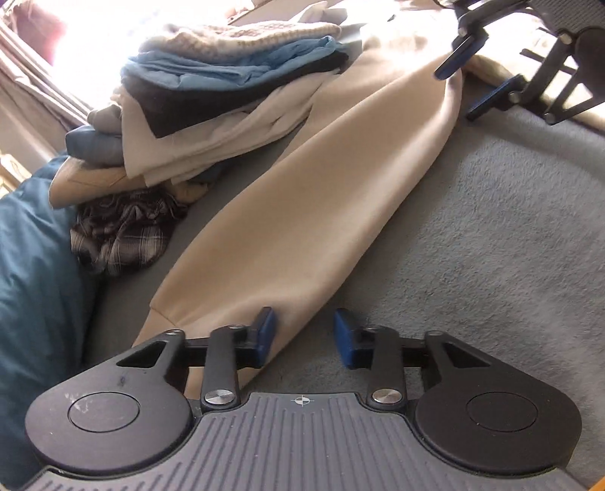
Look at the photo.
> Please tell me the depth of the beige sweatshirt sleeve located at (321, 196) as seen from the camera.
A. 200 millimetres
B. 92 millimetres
A. 200 millimetres
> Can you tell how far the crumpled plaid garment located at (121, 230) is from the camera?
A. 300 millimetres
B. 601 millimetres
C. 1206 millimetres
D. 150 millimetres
A. 300 millimetres
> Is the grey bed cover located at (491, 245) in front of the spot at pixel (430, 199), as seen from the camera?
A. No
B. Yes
B. Yes
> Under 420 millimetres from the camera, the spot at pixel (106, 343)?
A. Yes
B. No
A. Yes
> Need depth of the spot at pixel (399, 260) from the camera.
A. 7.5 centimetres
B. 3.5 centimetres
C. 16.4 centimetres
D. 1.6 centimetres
C. 16.4 centimetres
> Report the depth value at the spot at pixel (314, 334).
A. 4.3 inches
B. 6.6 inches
B. 6.6 inches
